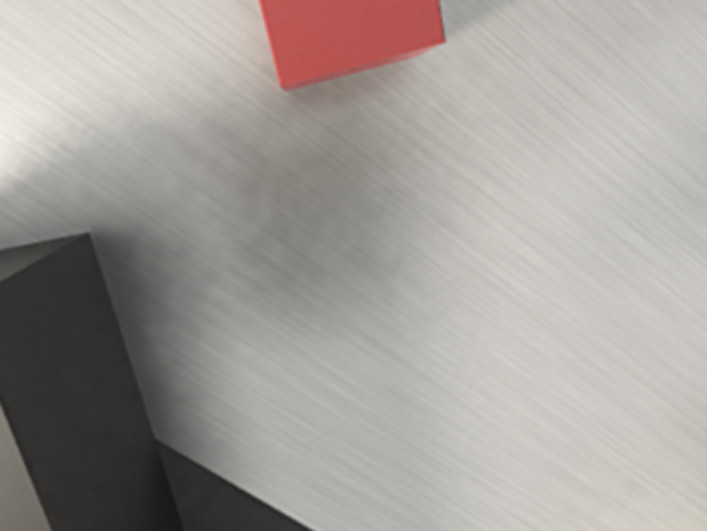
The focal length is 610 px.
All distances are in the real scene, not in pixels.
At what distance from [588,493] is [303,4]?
0.14m

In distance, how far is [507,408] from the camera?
153mm

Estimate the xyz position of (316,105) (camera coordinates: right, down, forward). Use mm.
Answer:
(-8, -33, 133)

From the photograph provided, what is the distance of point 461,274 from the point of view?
144 mm

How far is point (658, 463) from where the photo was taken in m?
0.16

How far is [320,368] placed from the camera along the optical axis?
146 mm

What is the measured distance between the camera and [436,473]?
156mm

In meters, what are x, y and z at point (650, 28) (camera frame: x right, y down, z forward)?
(0.060, -0.047, 0.135)

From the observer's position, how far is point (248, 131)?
0.435 feet

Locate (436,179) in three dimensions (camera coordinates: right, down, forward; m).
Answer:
(0.018, -0.018, 0.138)

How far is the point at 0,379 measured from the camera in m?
0.09

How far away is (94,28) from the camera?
0.412ft

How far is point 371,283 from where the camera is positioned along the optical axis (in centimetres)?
14.3
